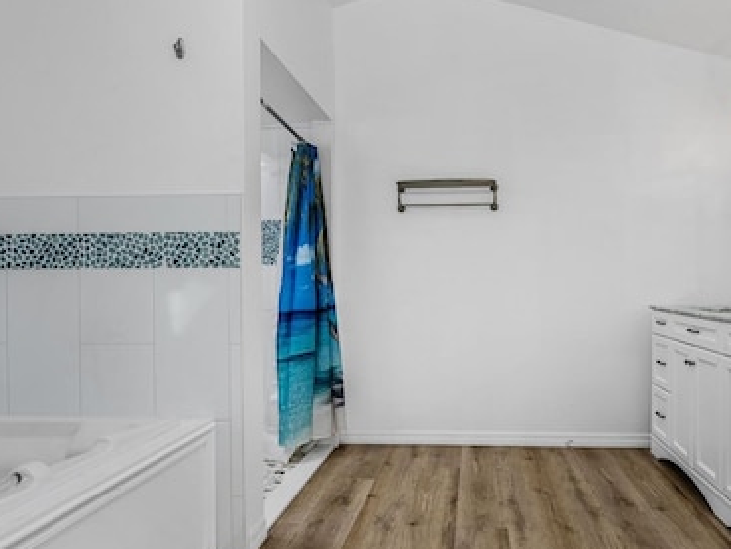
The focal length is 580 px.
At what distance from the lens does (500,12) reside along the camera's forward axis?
3.39 m

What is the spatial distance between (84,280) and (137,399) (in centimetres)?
47

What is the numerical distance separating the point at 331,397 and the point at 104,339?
4.60 feet

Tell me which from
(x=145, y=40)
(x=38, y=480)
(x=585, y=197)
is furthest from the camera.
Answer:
(x=585, y=197)

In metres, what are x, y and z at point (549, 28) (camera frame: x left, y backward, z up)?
(-1.09, -3.34, 1.44)

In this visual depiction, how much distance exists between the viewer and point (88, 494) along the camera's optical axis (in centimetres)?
148

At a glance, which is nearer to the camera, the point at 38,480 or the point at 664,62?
the point at 38,480

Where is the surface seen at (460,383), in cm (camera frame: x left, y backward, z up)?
(-58, -339, -65)

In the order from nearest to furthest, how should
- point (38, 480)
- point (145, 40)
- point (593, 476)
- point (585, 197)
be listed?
point (38, 480) → point (145, 40) → point (593, 476) → point (585, 197)

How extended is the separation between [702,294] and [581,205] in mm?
861

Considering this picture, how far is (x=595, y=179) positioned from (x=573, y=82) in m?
0.58

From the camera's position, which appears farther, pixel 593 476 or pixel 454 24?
pixel 454 24

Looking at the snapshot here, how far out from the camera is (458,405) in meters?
3.40

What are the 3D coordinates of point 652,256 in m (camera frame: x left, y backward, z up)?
(-1.67, -3.20, 0.10)

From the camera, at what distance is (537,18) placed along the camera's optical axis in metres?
3.35

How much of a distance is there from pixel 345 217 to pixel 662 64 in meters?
2.05

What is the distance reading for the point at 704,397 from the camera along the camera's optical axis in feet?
7.75

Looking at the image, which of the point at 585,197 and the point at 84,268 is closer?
the point at 84,268

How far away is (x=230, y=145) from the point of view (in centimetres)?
212

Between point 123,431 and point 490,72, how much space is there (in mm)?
2679

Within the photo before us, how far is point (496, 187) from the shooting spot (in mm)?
3315

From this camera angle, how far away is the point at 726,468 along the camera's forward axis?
212 centimetres

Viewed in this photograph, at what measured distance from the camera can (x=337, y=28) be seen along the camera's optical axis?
3531mm
